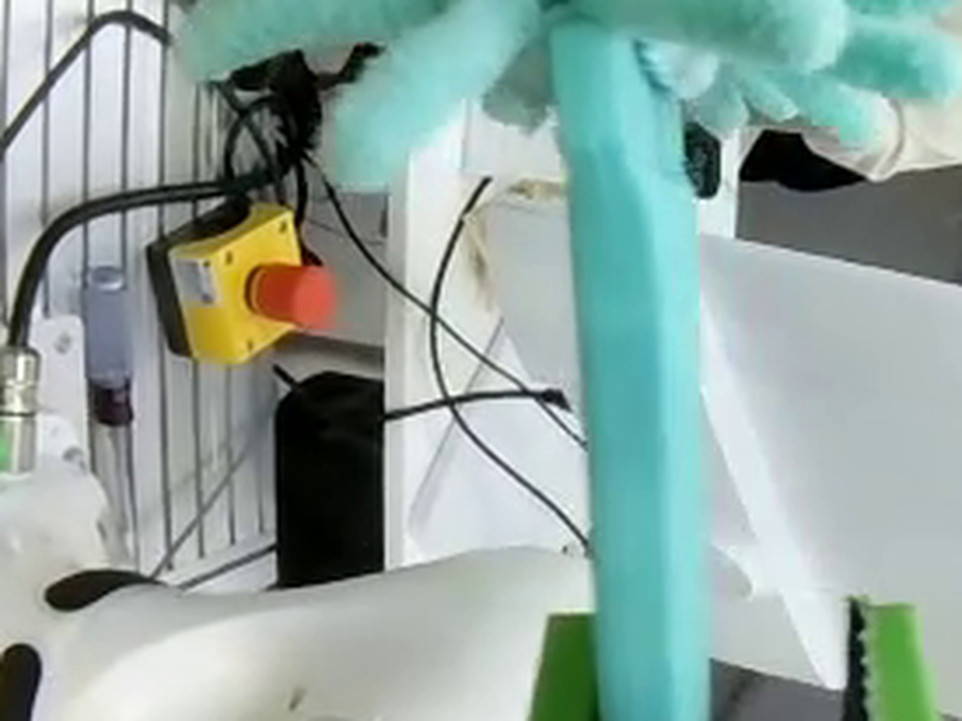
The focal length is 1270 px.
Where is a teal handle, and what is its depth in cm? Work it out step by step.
Pixel: (634, 253)
Edges: (594, 585), (706, 577)
Size in the image = sqrt((706 - 594)**2 + (585 - 577)**2) = 112 px
Actual size ~ 1.0 cm
Distance from the camera = focal length * actual size / size in the image = 1270 * 1.0 / 112 = 11.3 cm
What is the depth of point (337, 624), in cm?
42.4
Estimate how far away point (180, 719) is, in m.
0.42
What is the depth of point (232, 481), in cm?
80.6
